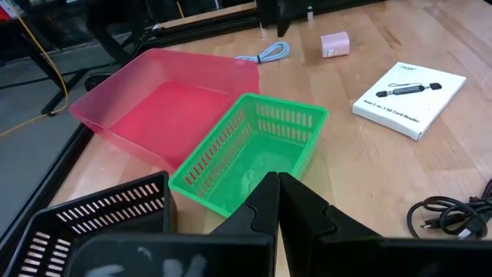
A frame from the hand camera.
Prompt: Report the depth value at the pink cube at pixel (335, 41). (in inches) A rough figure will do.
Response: 16 in

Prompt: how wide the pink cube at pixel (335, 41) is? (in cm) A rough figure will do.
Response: 4 cm

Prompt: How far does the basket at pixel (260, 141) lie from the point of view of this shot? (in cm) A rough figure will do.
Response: 33 cm

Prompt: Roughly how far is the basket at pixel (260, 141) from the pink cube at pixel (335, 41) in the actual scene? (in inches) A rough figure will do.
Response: 9 in

